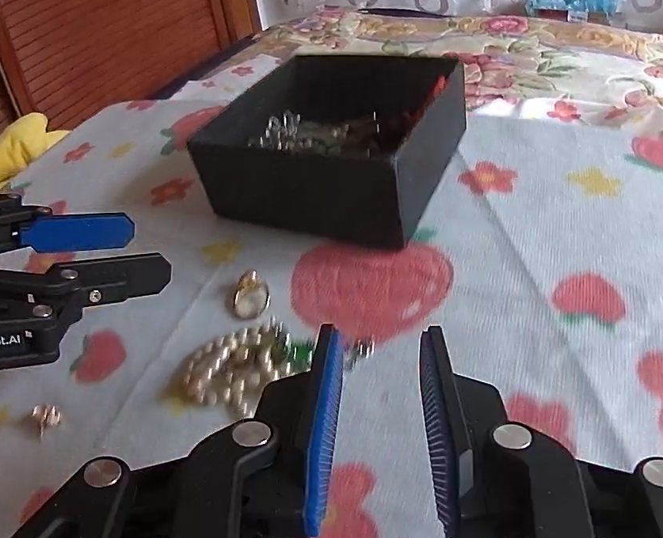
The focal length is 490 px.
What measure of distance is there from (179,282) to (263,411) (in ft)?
0.610

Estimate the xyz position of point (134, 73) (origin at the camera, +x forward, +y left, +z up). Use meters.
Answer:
(1.080, 0.504, 0.471)

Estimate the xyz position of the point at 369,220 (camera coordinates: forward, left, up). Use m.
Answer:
(0.239, -0.019, 0.024)

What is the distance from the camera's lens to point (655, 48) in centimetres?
97.2

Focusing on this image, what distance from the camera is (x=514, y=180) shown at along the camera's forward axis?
0.272 meters

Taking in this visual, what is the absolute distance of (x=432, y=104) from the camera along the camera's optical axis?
24.0 cm

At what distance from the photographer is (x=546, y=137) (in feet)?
0.979

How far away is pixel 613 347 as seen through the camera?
179mm

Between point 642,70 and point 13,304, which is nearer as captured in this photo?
point 13,304

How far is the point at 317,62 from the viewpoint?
1.070 ft

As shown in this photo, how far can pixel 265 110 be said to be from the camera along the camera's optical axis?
0.316 m

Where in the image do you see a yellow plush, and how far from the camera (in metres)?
[8,160], 0.602 metres

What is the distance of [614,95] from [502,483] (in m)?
1.052

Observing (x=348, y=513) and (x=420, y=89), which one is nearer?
(x=348, y=513)

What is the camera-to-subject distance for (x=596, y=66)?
960 millimetres

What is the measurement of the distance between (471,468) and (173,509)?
4.9 centimetres

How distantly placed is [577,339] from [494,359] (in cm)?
3.8
